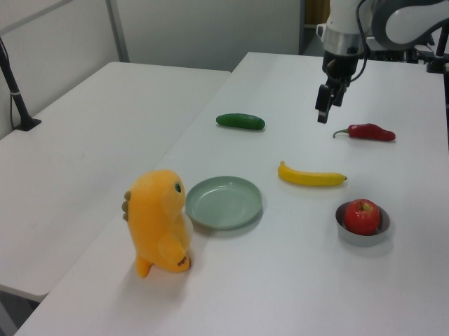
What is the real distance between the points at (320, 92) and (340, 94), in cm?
12.7
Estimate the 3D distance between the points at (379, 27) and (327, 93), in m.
0.192
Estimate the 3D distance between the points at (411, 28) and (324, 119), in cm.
29.4
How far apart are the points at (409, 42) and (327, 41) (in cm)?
18.2
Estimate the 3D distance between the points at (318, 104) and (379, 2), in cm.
24.9
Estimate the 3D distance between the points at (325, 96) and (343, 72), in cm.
6.3
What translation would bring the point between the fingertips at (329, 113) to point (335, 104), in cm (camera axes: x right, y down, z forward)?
2.3, -2.5, 2.8
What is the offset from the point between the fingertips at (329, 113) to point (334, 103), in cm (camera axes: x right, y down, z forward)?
1.9, -2.7, 2.9
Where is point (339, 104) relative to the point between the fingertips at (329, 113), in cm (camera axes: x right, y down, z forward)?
3.0, -2.4, 2.2
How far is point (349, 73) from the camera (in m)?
0.940
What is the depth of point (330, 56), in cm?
92.9
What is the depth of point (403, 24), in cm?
75.5
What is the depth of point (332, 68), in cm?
93.8
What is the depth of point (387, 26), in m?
0.767
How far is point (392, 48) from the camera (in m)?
0.806
